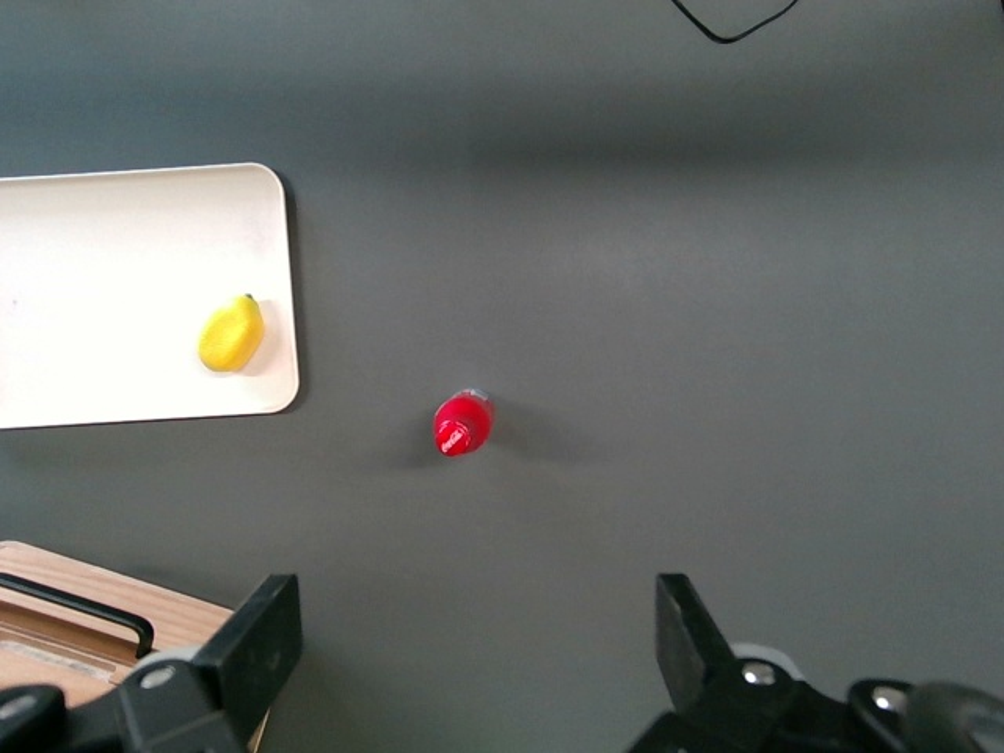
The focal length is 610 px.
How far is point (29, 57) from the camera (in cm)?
63.6
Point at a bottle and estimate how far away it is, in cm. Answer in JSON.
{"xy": [461, 424], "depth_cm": 53.5}
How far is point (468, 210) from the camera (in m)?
0.649
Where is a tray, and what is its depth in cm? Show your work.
Pixel: (120, 262)
Opposite edges: (136, 171), (150, 419)
Size in the image = √((150 - 136)² + (419 - 171)²) = 248 px
True size ≈ 26.6 cm
Depth = focal length × true size / size in the image = 610 × 26.6 / 248 = 65.4 cm
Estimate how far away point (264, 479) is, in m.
0.658
